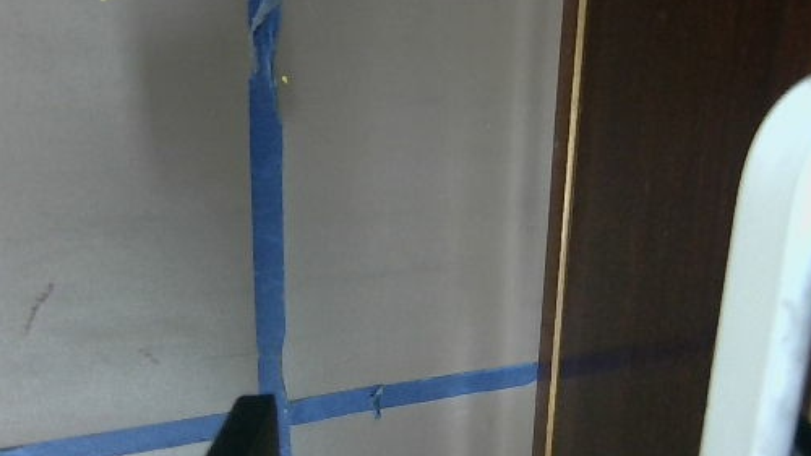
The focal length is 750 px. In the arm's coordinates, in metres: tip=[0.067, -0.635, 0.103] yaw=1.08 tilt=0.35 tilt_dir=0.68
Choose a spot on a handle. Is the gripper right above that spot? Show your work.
Handle: at (780, 281)
Spot straight below the gripper: (380, 232)
Error right in the image ~ 0.040 m
Error up in the image ~ 0.038 m (measured in the arm's xy plane; from this camera angle, the point appears below the landing spot)
Image right, in the arm's axes = (cos(yaw), sin(yaw)) = (cos(1.08), sin(1.08)) = (0.471, 0.882)
Image up, in the arm's axes = (-sin(yaw), cos(yaw)) = (-0.882, 0.471)
Move = error right * image right + error up * image up = 0.040 * (0.471, 0.882) + 0.038 * (-0.882, 0.471) = (-0.015, 0.053) m
Goal = tip + move = (0.067, -0.635) + (-0.015, 0.053) = (0.052, -0.582) m
Length of the move = sqrt((-0.015)**2 + 0.053**2) = 0.055 m
Lined up (within 0.02 m)? 0.055 >= 0.02, so no
